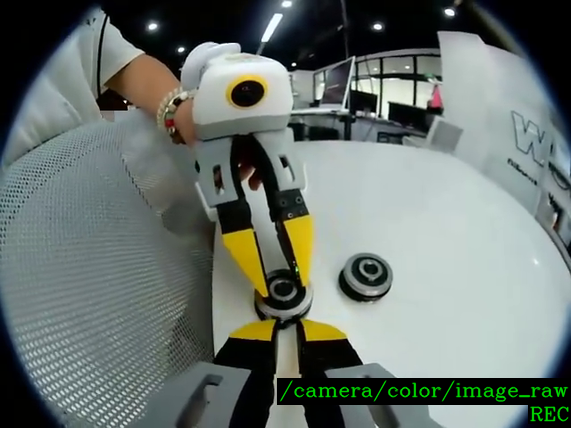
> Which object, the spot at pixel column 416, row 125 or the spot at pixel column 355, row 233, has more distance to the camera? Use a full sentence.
Comparing how far the spot at pixel column 416, row 125 and the spot at pixel column 355, row 233 are from the camera, the farther is the spot at pixel column 416, row 125.
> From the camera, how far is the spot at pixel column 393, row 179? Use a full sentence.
The photo places the spot at pixel column 393, row 179 at a depth of 336 millimetres.
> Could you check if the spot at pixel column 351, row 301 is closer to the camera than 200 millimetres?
yes
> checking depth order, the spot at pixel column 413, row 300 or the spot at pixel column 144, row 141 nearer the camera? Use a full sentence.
From the camera's viewpoint, the closer of the spot at pixel column 413, row 300 and the spot at pixel column 144, row 141 is the spot at pixel column 413, row 300.
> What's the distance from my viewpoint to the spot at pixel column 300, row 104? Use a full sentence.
From the viewpoint of this photo, the spot at pixel column 300, row 104 is 4001 millimetres away.
